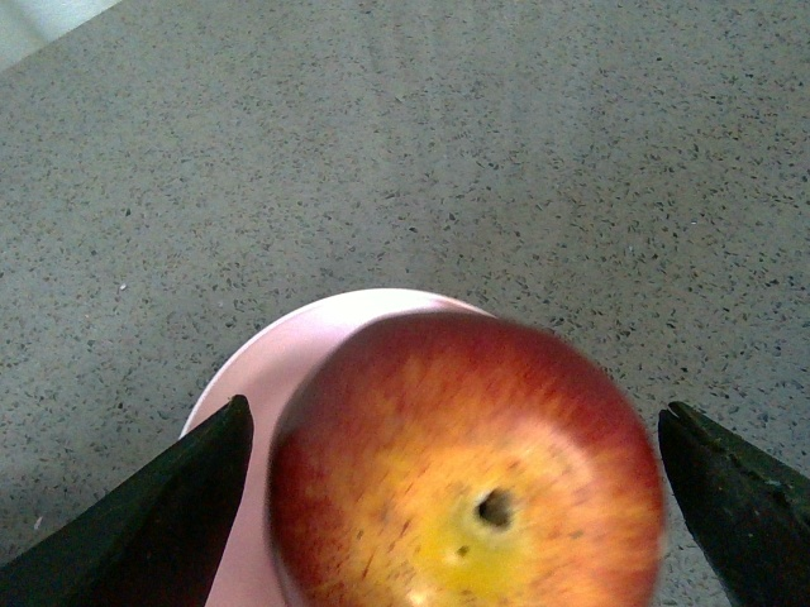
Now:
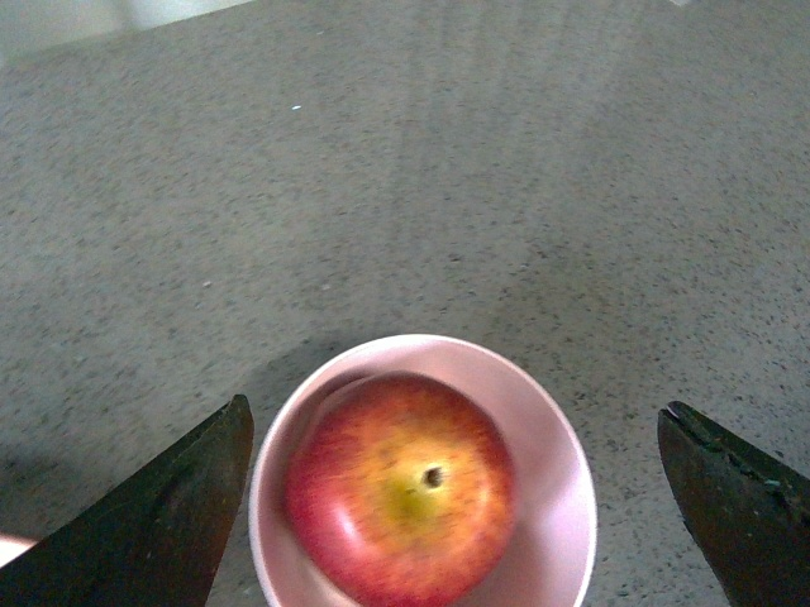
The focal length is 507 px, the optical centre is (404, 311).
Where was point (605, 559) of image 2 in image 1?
hidden
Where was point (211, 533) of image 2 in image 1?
on the gripper
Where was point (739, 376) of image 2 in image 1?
[764, 251]
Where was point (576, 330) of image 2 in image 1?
[541, 242]
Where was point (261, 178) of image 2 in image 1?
[171, 162]
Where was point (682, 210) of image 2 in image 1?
[665, 69]
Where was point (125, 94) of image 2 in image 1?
[34, 112]
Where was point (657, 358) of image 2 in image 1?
[649, 253]
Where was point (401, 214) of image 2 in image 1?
[323, 160]
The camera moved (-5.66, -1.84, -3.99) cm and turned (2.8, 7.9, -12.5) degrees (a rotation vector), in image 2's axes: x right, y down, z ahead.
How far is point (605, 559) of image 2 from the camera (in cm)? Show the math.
Same point in image 1: hidden, so can't triangulate
Estimated depth ≈ 20.4 cm
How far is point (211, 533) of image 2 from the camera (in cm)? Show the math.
Same point in image 1: it moves with the camera, so can't triangulate
Estimated depth ≈ 8.5 cm
